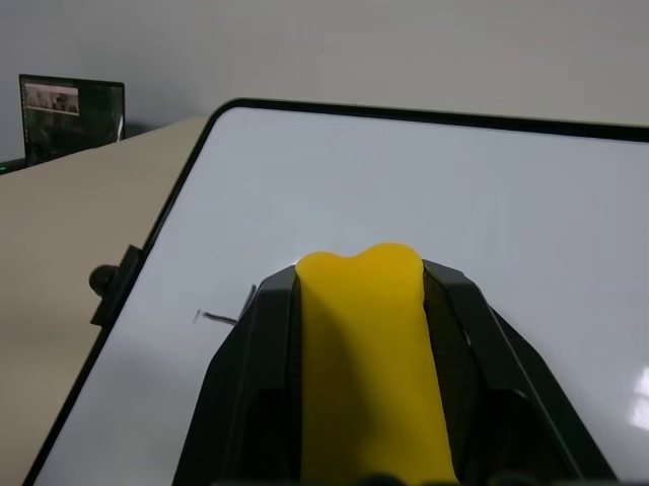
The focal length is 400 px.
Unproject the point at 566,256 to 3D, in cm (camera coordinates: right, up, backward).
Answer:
(6.3, -0.4, -10.1)

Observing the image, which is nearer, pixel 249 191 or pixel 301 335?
pixel 301 335

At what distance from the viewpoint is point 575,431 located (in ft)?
0.19

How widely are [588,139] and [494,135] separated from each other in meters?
0.02

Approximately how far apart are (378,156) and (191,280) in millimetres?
79

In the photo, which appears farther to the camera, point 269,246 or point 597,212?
point 269,246

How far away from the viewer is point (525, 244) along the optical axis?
10.5 cm

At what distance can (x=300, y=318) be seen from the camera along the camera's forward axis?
0.280 ft

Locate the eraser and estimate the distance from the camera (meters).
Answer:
(370,343), 0.087 meters

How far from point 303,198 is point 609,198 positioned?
0.289ft

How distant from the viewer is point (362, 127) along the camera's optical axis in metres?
0.14

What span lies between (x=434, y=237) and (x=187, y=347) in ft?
0.29

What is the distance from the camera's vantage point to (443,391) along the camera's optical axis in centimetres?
7.9

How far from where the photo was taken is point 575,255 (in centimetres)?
10.0

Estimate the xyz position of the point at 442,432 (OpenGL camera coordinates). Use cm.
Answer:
(2.4, -3.7, -7.7)

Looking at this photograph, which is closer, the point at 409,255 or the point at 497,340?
the point at 497,340

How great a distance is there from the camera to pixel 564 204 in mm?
105

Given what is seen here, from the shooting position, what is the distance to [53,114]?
727mm
